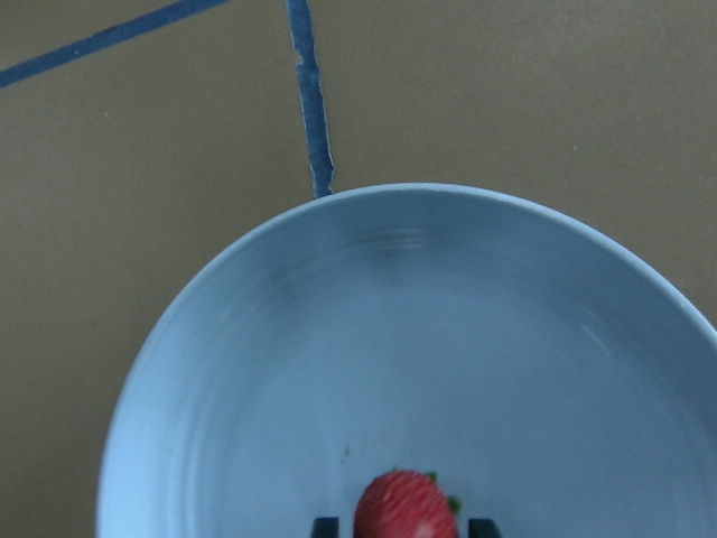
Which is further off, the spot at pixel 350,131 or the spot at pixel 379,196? The spot at pixel 350,131, by depth.
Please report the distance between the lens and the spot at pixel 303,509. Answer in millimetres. Estimated at 177 mm.
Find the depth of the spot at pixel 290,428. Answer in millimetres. Its depth is about 183 mm.
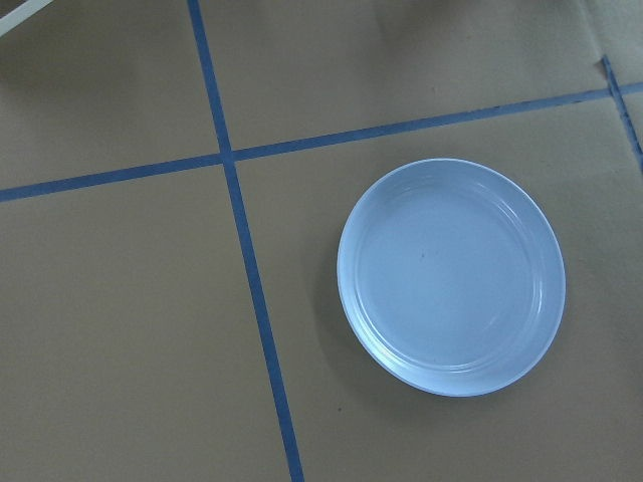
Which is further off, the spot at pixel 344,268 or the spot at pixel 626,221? The spot at pixel 626,221, by depth.
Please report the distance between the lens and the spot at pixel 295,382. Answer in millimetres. Estimated at 367 mm.
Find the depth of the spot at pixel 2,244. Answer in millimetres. Its depth is about 352 mm.
